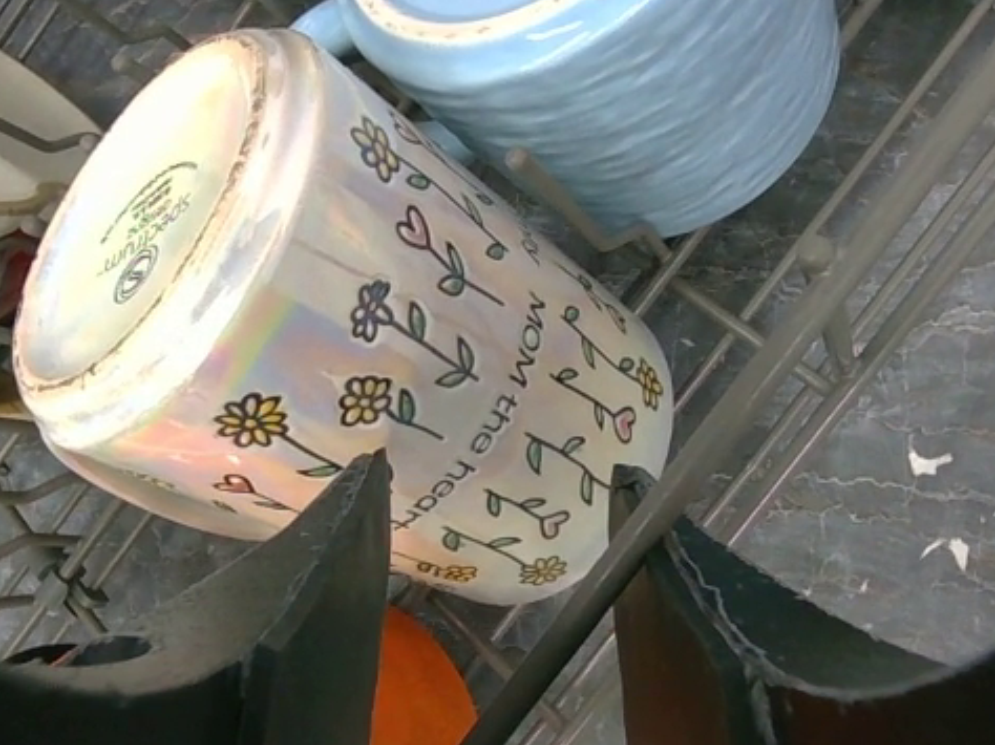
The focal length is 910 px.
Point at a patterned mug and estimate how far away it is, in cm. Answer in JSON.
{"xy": [301, 305], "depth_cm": 14.8}
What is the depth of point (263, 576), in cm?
9.6
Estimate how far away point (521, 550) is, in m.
0.204
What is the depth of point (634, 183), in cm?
21.8
